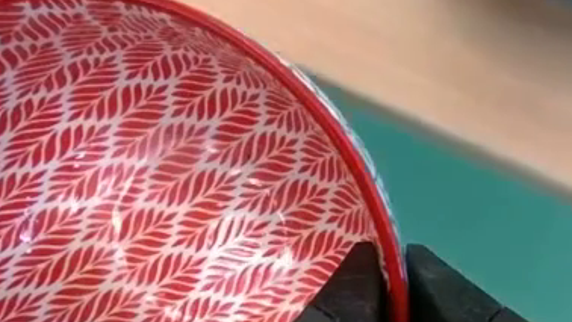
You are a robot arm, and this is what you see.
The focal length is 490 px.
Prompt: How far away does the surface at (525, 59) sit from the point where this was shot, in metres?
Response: 0.166 m

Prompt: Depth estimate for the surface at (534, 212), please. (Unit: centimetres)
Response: 28.8 cm

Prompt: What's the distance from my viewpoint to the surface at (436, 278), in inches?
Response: 3.2 in

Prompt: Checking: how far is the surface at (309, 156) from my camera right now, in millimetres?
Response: 113 mm

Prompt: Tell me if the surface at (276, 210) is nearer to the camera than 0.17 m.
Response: yes

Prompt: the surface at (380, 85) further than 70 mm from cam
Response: yes

